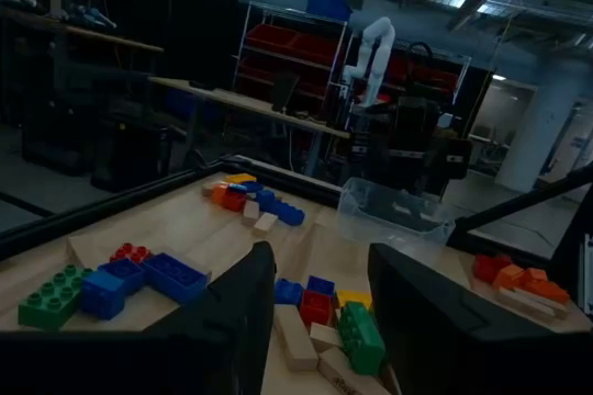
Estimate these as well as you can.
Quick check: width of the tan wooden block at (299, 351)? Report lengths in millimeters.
27mm
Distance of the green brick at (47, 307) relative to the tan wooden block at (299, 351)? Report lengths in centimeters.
21.4cm
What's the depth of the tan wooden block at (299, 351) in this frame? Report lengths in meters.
0.320m
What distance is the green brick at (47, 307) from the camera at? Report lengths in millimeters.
288mm
